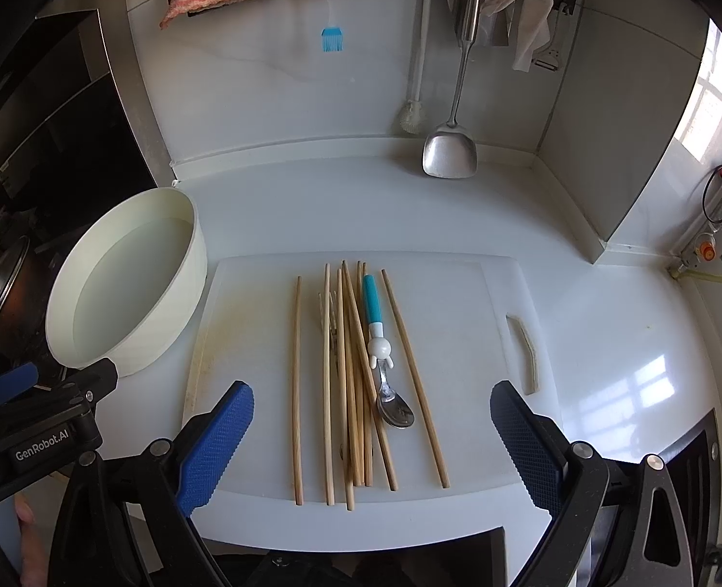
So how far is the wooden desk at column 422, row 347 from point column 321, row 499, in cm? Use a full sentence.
I'd need a view that shows the wooden desk, and this one doesn't.
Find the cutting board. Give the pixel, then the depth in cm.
column 497, row 289, 34 cm
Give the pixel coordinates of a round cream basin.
column 187, row 231
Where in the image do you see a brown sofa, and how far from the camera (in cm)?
I can't see the brown sofa here.
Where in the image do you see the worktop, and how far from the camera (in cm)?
column 589, row 328, 32 cm
